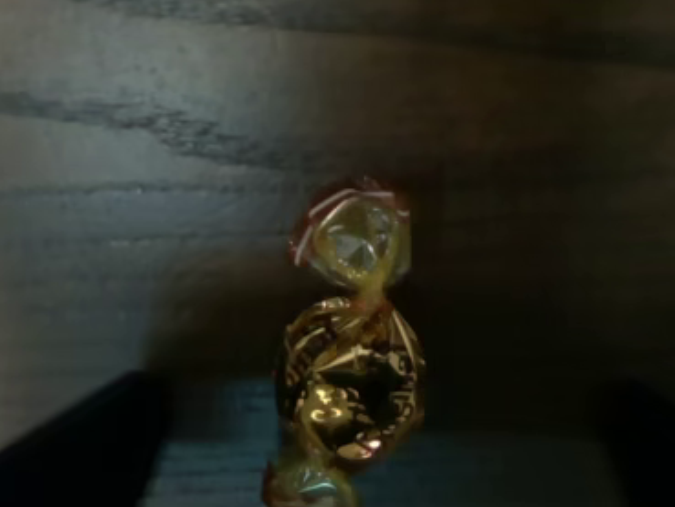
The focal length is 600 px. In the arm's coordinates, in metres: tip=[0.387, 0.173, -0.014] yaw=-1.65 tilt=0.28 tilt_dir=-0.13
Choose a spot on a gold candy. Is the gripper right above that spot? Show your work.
Gold candy: at (353, 352)
Spot straight below the gripper: (394, 376)
Error right in the image ≈ -0.006 m
Error up in the image ≈ 0.013 m
Image right, in the arm's axes = (cos(yaw), sin(yaw)) = (cos(-1.65), sin(-1.65)) = (-0.079, -0.997)
Image up, in the arm's axes = (-sin(yaw), cos(yaw)) = (0.997, -0.079)
Move = error right × image right + error up × image up = -0.006 × (-0.079, -0.997) + 0.013 × (0.997, -0.079) = (0.013, 0.005) m
Target = tip + move = (0.387, 0.173) + (0.013, 0.005) = (0.400, 0.178) m
Distance to move = √(0.013² + 0.005²) = 0.014 m
Lined up (within 0.02 m)? 0.014 < 0.02, so yes
